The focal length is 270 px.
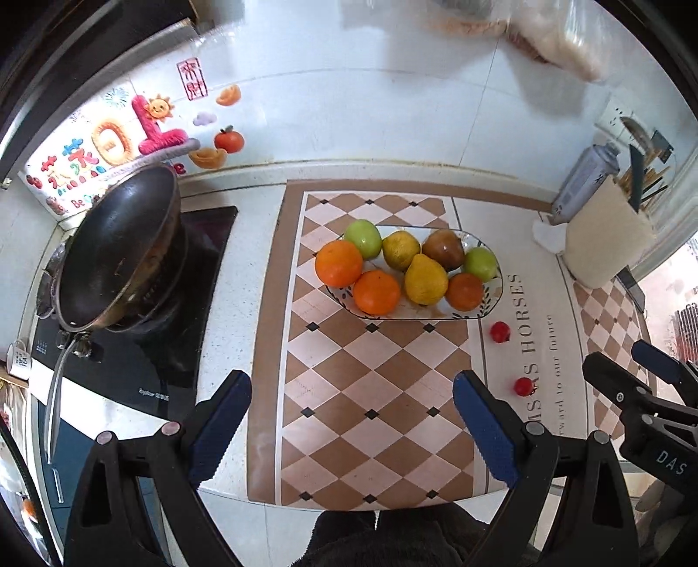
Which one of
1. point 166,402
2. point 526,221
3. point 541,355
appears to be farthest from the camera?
point 526,221

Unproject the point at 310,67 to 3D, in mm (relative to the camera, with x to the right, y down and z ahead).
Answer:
(-60, -343, 288)

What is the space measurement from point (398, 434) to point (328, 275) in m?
0.228

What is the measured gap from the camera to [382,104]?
355 mm

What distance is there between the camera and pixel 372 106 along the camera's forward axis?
35.9cm

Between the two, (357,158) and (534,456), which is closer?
(534,456)

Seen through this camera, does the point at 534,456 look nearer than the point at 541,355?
Yes

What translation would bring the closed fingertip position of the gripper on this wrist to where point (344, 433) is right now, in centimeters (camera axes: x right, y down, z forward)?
(-0.8, 14.4, 18.6)

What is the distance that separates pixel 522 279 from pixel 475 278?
14.7 cm

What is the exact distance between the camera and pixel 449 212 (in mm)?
469

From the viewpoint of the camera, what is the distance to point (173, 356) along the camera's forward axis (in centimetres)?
35.0

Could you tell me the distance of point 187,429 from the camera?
0.068m

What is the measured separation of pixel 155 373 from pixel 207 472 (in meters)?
0.390

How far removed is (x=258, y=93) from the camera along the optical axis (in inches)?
12.69

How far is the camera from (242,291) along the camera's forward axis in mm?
402

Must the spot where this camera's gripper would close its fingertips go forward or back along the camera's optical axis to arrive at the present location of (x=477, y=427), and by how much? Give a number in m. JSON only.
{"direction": "back", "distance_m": 0.046}

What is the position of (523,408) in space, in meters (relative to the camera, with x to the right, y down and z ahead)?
(0.262, 0.170, 0.319)

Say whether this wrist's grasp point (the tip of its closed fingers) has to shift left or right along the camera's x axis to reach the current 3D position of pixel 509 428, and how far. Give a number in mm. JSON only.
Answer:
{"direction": "right", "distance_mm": 52}

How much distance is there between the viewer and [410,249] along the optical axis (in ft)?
1.187

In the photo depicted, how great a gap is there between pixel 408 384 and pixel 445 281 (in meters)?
0.149

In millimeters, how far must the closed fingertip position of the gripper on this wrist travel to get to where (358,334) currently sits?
243

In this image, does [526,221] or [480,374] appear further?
[526,221]

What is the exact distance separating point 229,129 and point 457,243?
440 millimetres

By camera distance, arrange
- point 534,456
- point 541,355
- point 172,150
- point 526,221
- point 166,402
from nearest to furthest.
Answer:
point 534,456 < point 166,402 < point 541,355 < point 172,150 < point 526,221

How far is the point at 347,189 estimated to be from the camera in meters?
0.492

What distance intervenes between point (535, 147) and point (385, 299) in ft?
1.471

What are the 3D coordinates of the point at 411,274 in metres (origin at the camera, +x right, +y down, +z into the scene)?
(0.080, -0.029, 0.348)
